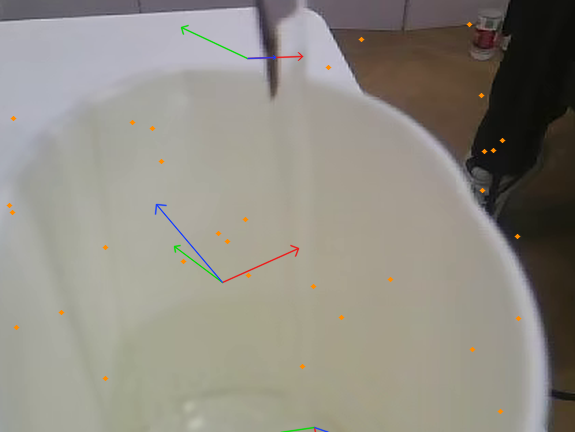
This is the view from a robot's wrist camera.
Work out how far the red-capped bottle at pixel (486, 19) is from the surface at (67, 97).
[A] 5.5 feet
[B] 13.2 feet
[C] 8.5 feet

A

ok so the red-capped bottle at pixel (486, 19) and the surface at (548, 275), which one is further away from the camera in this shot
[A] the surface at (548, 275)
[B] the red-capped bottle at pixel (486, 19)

B

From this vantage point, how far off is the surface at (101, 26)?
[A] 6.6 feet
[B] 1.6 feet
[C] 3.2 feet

B

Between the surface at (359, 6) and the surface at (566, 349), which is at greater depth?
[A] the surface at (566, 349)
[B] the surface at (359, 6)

B

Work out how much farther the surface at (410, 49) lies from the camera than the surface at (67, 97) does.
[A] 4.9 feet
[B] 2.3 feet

A

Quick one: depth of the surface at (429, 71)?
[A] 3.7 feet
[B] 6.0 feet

B

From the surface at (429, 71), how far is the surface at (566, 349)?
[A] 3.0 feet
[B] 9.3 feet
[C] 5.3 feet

A

